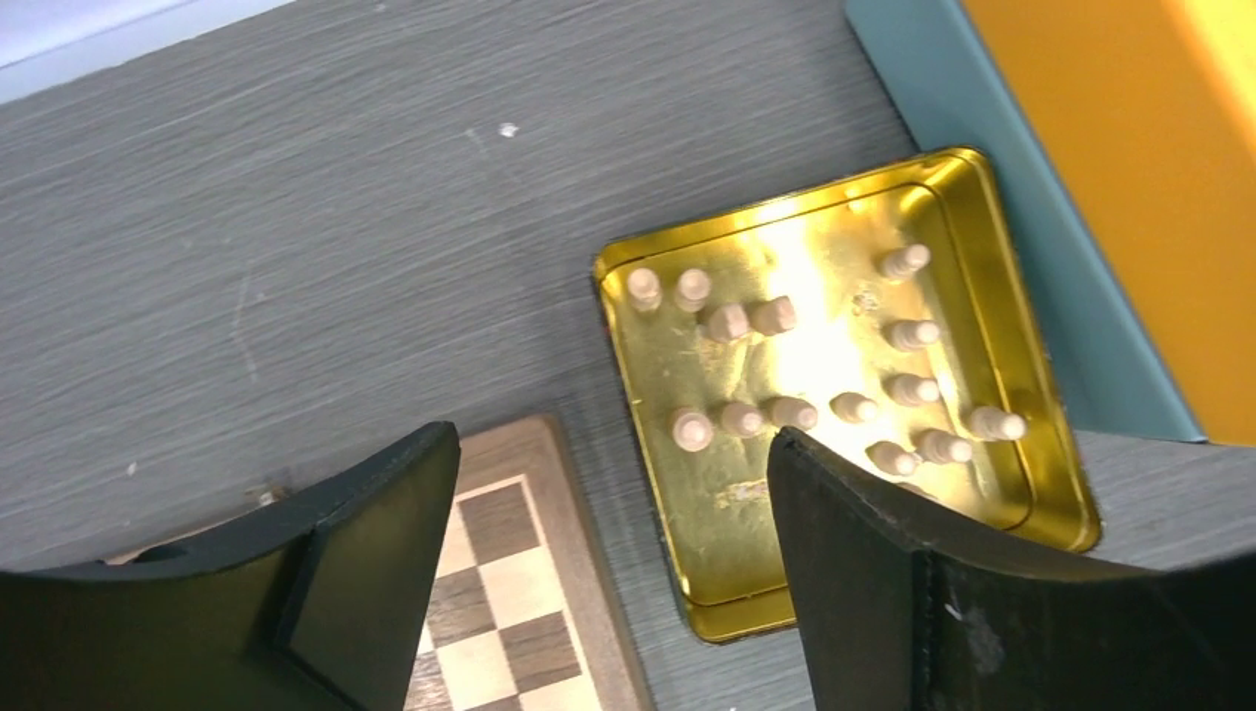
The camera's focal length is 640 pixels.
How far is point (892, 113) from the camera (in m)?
0.314
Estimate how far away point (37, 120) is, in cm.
34.3
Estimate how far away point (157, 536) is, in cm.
32.6
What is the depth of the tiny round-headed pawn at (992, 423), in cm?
29.4
